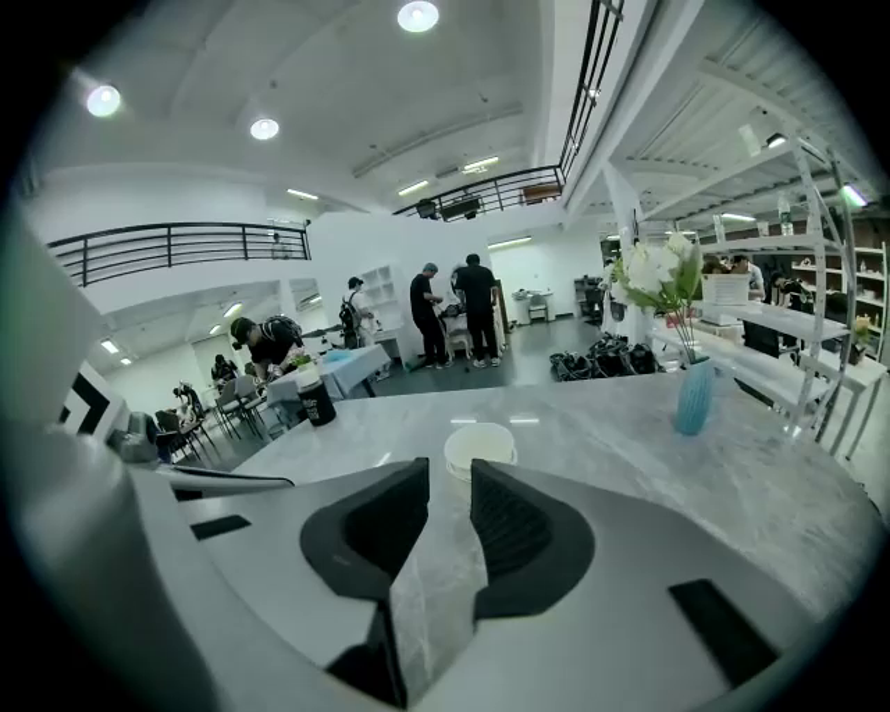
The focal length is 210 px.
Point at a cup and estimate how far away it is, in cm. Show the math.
Pixel: (480, 449)
Opposite edges: (445, 461), (510, 434)
Apparent span = sqrt((510 - 445)**2 + (461 - 434)**2) = 70 px
Real span ~ 7.4 cm
Distance = focal length * real span / apparent span = 210 * 7.4 / 70 = 22.2 cm
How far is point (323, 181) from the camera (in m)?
4.087
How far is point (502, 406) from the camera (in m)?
0.463
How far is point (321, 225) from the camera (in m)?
3.763
